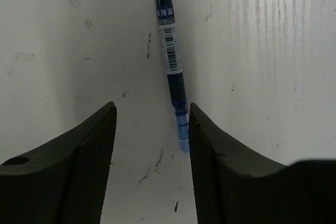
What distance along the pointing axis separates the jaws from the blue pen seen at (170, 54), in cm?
Estimated 4.0 centimetres.

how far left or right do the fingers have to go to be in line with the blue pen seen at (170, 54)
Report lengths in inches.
That's 0.4 inches to the right.

